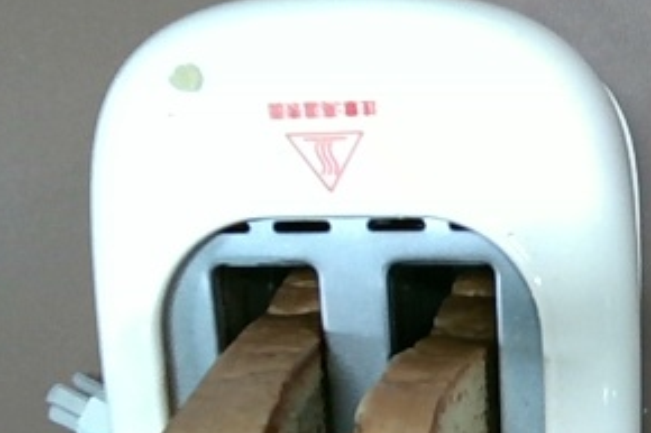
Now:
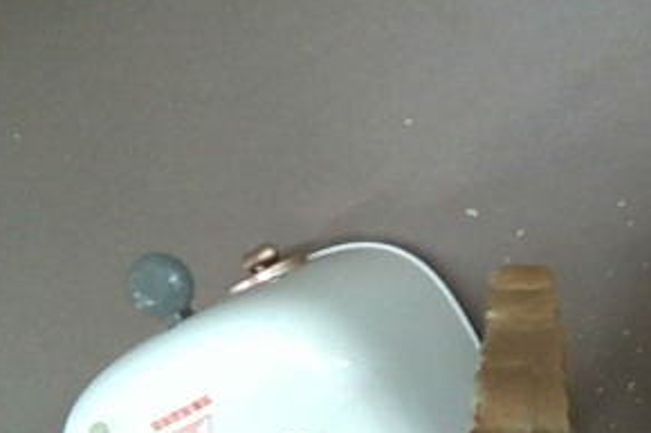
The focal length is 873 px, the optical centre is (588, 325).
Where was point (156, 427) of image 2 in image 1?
[274, 112]
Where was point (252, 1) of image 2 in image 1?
out of view
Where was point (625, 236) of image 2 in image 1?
out of view
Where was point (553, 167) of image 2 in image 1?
out of view
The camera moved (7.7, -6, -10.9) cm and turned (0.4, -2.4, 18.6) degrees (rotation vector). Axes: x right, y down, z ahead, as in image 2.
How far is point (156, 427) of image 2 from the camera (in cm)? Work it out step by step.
Same point in image 1: (274, 112)
Lens distortion: small
With the camera's turn undone = (274, 112) rotated by (-0.4, 2.4, -18.6) degrees = (265, 225)
Disparity in y = 225 - 427 = -202 px
Pixels from centre = 225 - 325 = -100 px
Depth = (focal length * move down - pixels from centre * move ahead) / disparity = (873 * (-6) - (-100) * (-10.9)) / (-202) = (-5238 - 1090) / (-202) = -6328 / (-202) = 31.3 cm
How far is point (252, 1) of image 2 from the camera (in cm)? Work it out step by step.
Same point in image 1: out of view, so can't triangulate
Estimated depth: about 42.7 cm
